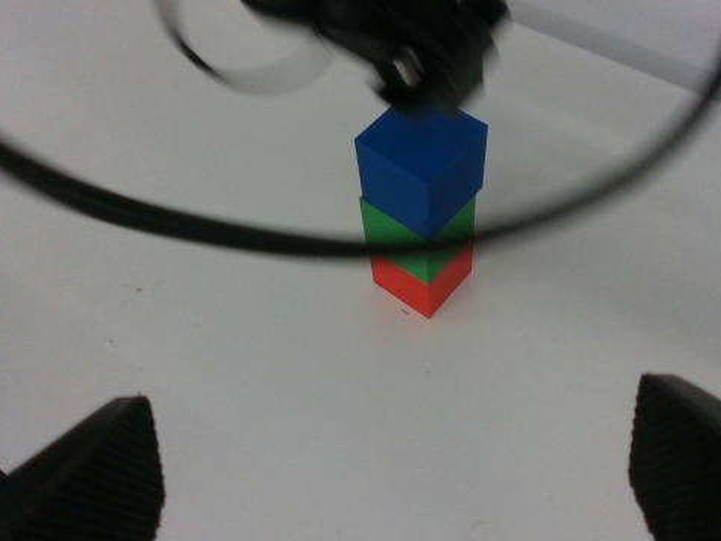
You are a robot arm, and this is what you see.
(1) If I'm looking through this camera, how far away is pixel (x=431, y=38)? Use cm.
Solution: Looks like 24.8 cm.
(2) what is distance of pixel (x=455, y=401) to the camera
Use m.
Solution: 0.422 m.
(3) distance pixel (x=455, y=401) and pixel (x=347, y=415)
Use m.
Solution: roughly 0.068 m
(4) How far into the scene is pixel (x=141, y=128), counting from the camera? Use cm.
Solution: Looks like 55.5 cm.
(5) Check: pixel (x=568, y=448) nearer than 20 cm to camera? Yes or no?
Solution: No
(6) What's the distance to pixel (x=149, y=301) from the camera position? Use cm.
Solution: 47.5 cm, roughly.
